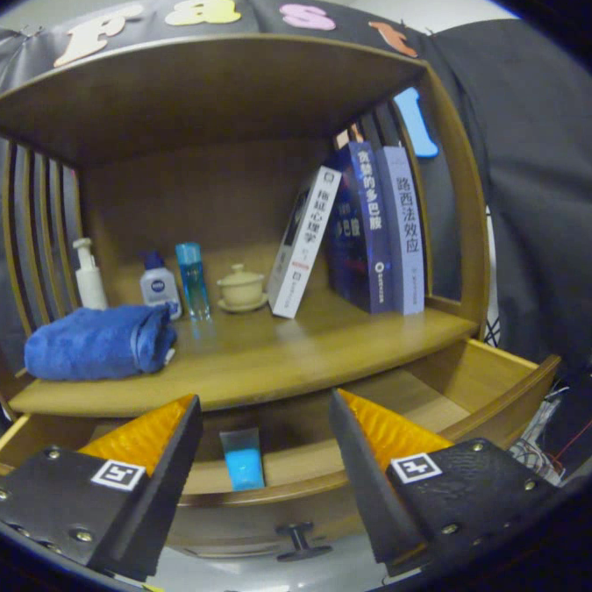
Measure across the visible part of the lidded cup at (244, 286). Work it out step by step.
Real size ≈ 7.5 cm
Edge pixels: (219, 291), (264, 284)
Size in pixels = √((264 − 219)² + (291 − 284)²) = 46 px
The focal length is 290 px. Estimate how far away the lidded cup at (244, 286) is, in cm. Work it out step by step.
Distance = focal length × real size / size in pixels = 290 × 7.5 / 46 = 47.3 cm
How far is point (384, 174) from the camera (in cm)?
32.3
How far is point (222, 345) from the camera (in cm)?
34.0
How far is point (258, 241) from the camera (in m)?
0.56
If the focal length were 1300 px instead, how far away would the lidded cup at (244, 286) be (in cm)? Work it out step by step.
Distance = focal length × real size / size in pixels = 1300 × 7.5 / 46 = 212.0 cm
